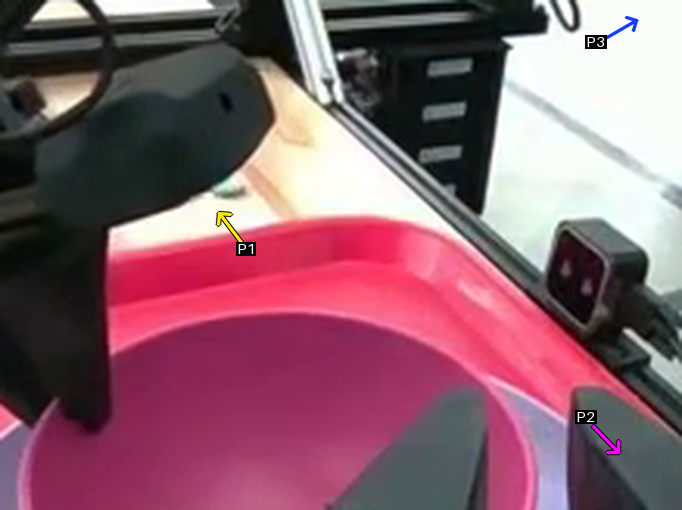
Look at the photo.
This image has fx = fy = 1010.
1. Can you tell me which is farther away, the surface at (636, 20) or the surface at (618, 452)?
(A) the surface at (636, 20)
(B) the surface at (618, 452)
A
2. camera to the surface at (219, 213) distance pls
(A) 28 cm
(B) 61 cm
B
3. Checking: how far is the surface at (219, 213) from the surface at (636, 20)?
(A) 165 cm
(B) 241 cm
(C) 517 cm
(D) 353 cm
D
